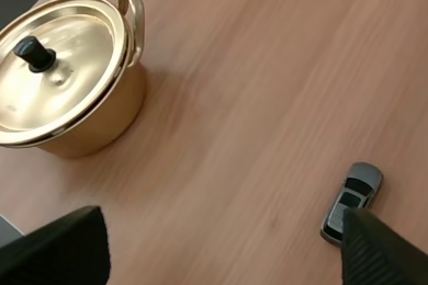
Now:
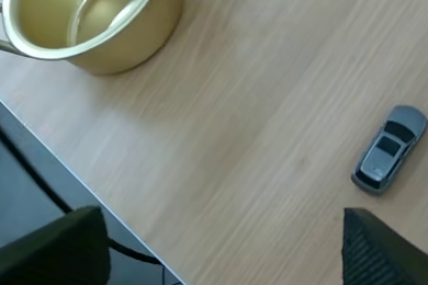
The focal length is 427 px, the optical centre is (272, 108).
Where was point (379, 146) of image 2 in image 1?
[341, 201]
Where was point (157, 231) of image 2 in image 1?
out of view
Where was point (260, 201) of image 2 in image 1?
[238, 265]
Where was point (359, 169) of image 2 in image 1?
[326, 224]
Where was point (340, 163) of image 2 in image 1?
[309, 221]
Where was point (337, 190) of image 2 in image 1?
[309, 246]
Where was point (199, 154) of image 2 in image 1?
[176, 225]
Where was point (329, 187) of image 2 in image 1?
[301, 245]
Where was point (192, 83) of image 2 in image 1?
[165, 159]
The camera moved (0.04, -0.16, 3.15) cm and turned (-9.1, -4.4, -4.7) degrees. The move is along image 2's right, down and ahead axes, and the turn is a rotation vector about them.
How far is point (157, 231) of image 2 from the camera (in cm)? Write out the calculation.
Match in image 1: out of view, so can't triangulate
Depth by eye ≈ 33.0 cm
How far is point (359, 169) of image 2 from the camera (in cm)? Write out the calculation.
Match in image 1: (326, 224)
Lens distortion: small
Corrected for the turn = (326, 224) rotated by (9.1, 4.4, 4.7) degrees = (351, 160)
Disparity in y = 160 - 169 = -9 px, too small to triangulate
Depth by eye ≈ 28.4 cm
